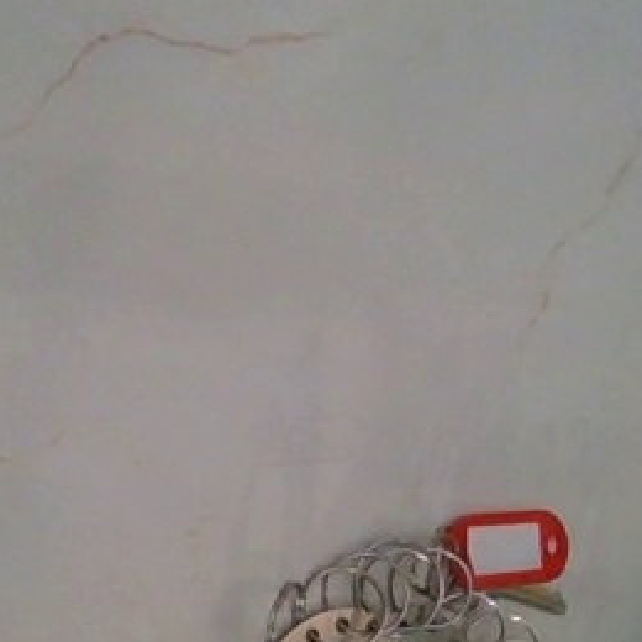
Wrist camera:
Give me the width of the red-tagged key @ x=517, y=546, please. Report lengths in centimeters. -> Maybe 2.3 cm.
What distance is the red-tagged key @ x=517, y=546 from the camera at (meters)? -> Maybe 0.290 m.
